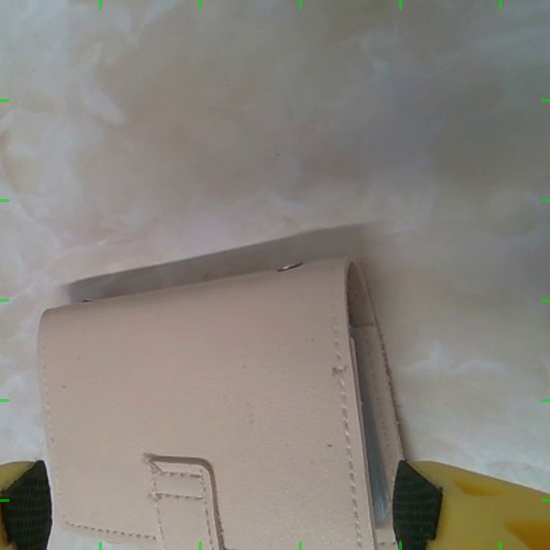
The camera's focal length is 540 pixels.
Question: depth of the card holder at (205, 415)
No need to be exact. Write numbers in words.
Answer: Fourteen centimetres.

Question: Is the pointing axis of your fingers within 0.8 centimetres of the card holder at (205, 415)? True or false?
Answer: False.

